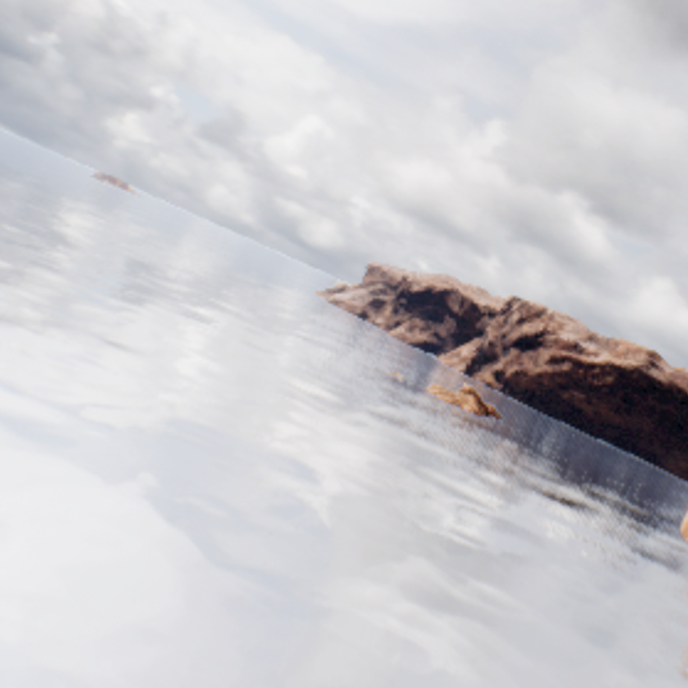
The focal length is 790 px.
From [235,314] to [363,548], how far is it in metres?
51.2

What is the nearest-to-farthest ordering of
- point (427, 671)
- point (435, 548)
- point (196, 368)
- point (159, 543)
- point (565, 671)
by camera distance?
point (427, 671) < point (159, 543) < point (565, 671) < point (435, 548) < point (196, 368)

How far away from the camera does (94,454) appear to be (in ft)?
88.1

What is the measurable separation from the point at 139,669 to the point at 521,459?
4989 centimetres

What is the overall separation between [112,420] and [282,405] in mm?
15504

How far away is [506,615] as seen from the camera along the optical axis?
27.2 metres

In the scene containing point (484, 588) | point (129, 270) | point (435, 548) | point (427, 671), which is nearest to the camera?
point (427, 671)

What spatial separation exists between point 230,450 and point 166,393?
5999 mm

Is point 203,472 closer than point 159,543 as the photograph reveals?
No

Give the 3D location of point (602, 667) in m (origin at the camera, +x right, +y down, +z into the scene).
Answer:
(8.47, 10.20, 25.94)

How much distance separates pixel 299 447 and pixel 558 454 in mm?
45683

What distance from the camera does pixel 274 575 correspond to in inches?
915

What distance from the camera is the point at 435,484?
42.0m

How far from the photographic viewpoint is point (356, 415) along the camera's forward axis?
2039 inches

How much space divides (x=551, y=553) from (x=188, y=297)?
1816 inches

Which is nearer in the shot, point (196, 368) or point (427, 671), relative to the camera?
point (427, 671)

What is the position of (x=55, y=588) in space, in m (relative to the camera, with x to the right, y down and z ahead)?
(-5.44, 4.68, 18.55)

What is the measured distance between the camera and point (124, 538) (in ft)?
72.2

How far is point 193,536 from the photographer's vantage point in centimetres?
2374

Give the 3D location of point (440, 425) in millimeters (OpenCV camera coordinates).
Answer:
(7972, 6128, 63065)

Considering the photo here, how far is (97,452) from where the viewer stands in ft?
89.0

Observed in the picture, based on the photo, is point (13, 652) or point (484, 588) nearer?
point (13, 652)

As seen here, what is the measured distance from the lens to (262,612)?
2091 cm
